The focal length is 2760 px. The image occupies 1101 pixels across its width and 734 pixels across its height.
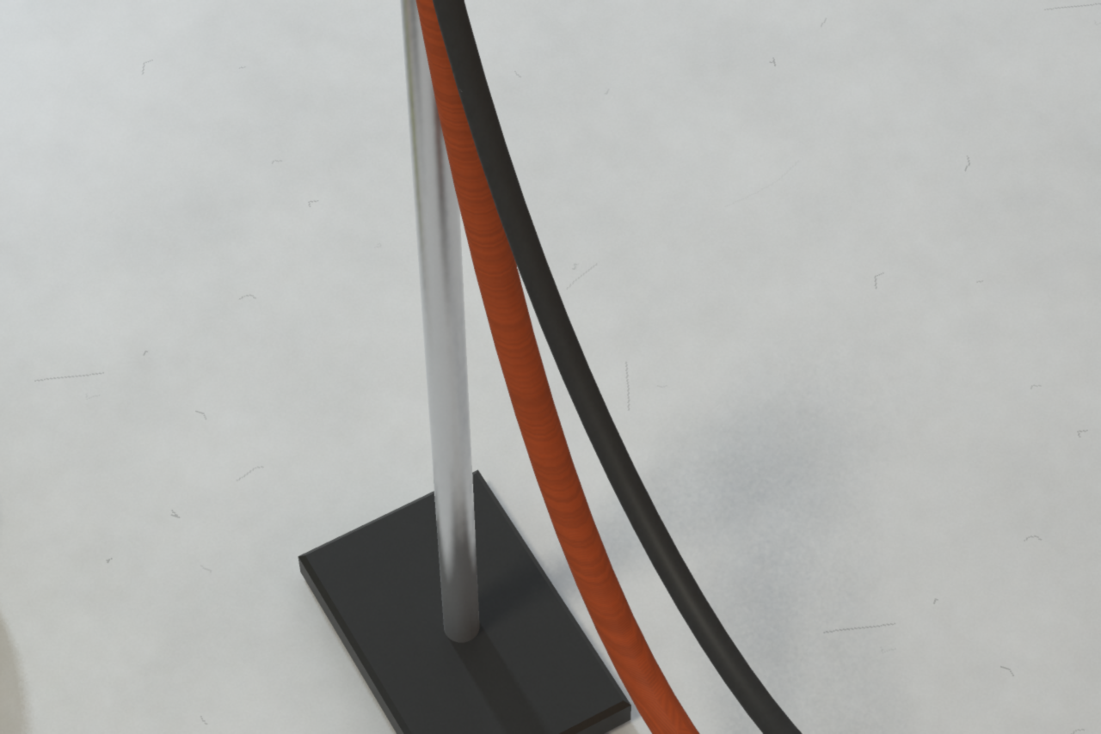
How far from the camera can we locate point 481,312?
102.8 cm

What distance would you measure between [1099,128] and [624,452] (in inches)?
17.64

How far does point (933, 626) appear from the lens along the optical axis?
0.954 metres

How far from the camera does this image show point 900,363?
39.97 inches

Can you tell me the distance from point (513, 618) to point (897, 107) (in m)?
0.279

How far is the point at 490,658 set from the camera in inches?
36.64

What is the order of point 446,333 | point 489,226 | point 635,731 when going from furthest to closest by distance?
point 635,731 → point 446,333 → point 489,226

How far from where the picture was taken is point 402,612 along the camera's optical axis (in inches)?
37.03

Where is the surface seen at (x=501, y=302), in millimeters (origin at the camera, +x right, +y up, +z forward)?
(-13, 17, 715)

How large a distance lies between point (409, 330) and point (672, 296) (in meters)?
0.099

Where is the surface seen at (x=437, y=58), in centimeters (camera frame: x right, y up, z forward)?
(-2.7, 7.5, 66.8)

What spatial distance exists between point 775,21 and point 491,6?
114 millimetres

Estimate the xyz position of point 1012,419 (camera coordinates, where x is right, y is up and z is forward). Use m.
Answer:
(0.168, -0.019, 1.001)

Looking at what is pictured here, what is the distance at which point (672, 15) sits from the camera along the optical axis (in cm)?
110.9

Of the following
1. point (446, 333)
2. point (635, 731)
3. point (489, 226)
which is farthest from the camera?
point (635, 731)

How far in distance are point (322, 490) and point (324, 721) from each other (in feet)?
0.301

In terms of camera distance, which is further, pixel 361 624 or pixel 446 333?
pixel 361 624

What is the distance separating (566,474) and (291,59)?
39.9cm

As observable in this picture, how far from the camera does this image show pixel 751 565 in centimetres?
96.8

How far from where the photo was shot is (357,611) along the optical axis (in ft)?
3.087

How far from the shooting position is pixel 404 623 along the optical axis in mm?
938

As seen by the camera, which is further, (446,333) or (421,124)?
(446,333)
